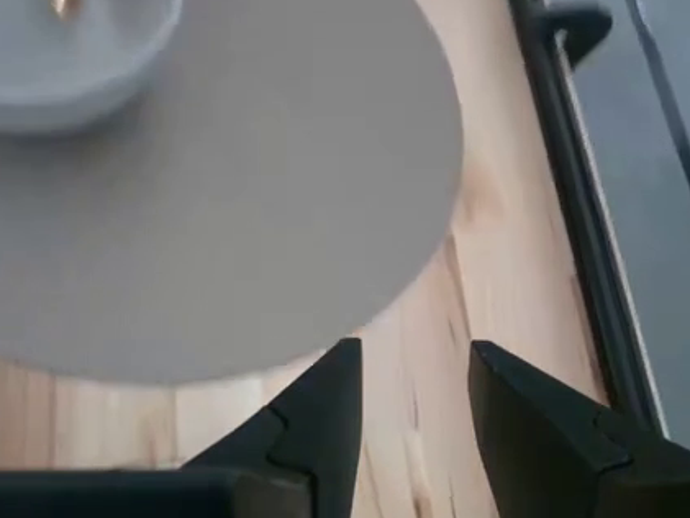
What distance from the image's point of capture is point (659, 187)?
2007 mm

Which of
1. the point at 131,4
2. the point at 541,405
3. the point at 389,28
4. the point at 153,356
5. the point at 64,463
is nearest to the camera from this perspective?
the point at 541,405

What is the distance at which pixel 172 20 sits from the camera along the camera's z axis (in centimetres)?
26.8

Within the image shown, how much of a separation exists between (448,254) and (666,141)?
7.200ft

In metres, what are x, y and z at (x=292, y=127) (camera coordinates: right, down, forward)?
(-0.033, -0.084, 0.348)

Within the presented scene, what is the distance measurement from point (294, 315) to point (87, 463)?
0.123 metres

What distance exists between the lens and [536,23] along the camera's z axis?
42.6 centimetres

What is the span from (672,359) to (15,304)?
195.1 centimetres

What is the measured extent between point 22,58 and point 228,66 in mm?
114

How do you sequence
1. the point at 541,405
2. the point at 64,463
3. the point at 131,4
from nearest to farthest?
the point at 541,405 → the point at 64,463 → the point at 131,4

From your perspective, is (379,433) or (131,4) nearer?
(379,433)

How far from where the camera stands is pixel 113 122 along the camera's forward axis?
0.313 meters

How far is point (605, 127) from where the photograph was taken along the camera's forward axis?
2021 millimetres

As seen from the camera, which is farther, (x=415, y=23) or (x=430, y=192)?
(x=415, y=23)

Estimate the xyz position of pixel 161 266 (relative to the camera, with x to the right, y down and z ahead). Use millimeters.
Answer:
(-98, 4, 292)

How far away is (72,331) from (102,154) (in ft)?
0.329

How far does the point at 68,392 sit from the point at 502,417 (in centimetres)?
23.8

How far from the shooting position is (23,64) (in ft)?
1.016

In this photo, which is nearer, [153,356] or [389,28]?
[153,356]

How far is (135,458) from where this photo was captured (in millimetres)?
258

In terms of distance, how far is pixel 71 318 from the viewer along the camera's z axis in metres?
0.271

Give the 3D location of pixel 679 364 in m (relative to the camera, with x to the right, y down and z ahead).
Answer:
(1.116, 0.352, 1.726)

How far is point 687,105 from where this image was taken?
2.235m
